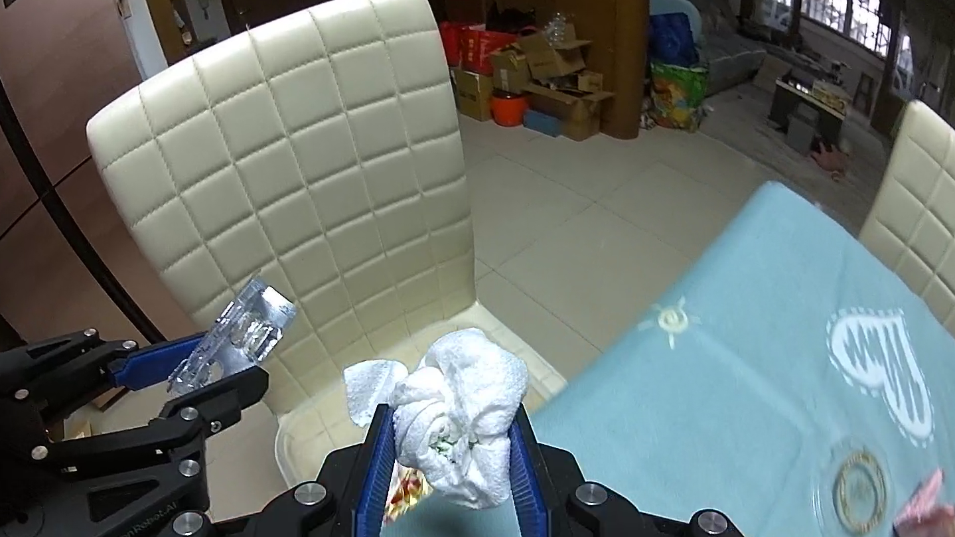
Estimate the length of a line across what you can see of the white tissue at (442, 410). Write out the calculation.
True size ≈ 4.3 cm
Edges: (403, 465), (493, 343)
Size in the image = √((493 - 403)² + (465 - 343)²) = 152 px
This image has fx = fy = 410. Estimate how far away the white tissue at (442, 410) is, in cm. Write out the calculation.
Distance = focal length · true size / size in the image = 410 · 4.3 / 152 = 11.6 cm
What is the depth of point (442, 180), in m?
0.486
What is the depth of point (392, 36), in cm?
35.3
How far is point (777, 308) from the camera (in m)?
0.251
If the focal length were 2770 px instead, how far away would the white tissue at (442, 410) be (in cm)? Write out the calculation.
Distance = focal length · true size / size in the image = 2770 · 4.3 / 152 = 78.4 cm
